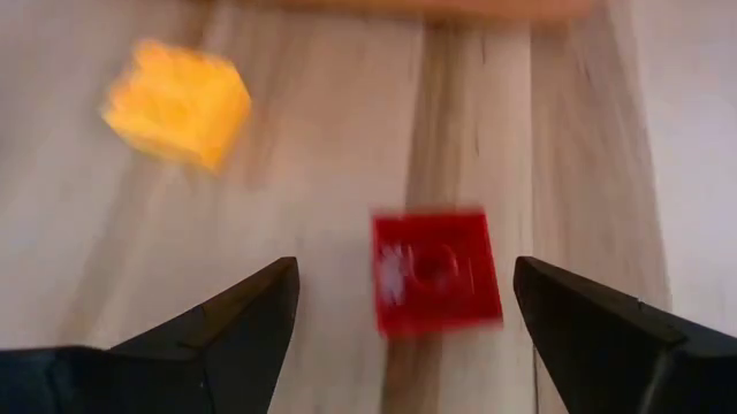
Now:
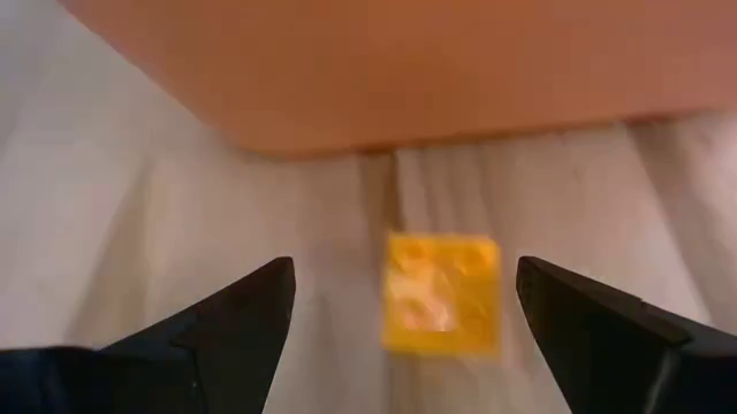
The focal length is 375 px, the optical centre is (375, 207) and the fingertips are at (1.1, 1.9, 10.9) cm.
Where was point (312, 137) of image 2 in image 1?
out of view
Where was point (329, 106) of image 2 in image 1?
out of view
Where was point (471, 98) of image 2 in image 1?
out of view
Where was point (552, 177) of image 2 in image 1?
[340, 54]
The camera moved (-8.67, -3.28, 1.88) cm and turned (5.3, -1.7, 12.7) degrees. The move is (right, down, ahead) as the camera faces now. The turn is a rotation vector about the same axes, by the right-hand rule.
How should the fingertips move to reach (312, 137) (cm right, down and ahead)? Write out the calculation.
In image 1: out of view, so can't triangulate
Depth by eye ≈ 13.3 cm
Right of the camera = (x - centre x) · depth / focal length = (312 - 375) · 13.3 / 375 = -2.2 cm
Down from the camera = (y - centre y) · depth / focal length = (137 - 207) · 13.3 / 375 = -2.5 cm
Offset = (right, down, depth) - fingertips = (-2.2, -2.5, 13.3) - (1.1, 1.9, 10.9) = (-3.3, -4.4, 2.4) cm
Between the fingers? no
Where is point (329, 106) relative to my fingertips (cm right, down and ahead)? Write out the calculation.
In image 1: out of view, so can't triangulate
Depth by eye ≈ 11.8 cm
Right of the camera = (x - centre x) · depth / focal length = (329 - 375) · 11.8 / 375 = -1.4 cm
Down from the camera = (y - centre y) · depth / focal length = (106 - 207) · 11.8 / 375 = -3.2 cm
Offset = (right, down, depth) - fingertips = (-1.4, -3.2, 11.8) - (1.1, 1.9, 10.9) = (-2.5, -5.1, 0.9) cm
Between the fingers? no
